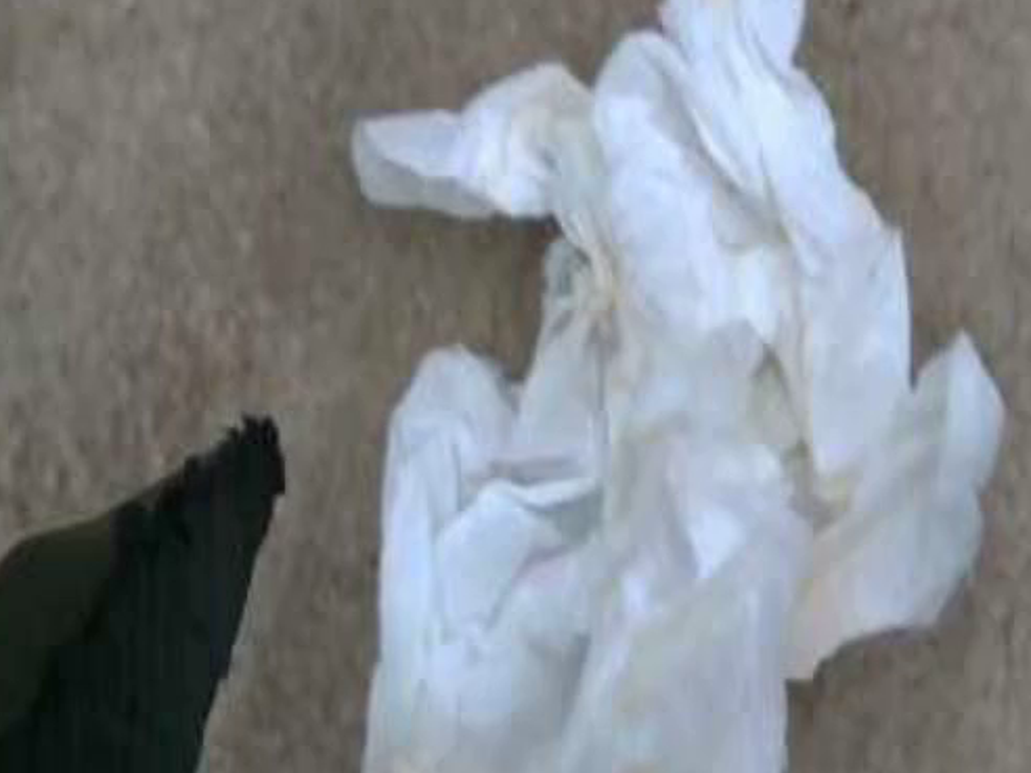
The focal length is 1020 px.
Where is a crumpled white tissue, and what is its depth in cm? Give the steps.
Position in the image: (654, 543)
Opposite edges: (391, 423), (1005, 416)
Apparent size = √((1005 - 391)² + (423 - 416)²) = 614 px
Real size ≈ 7.4 cm
Depth = focal length · real size / apparent size = 1020 · 7.4 / 614 = 12.3 cm
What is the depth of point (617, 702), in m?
0.113
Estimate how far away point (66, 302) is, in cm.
14.2
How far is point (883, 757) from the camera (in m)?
0.139
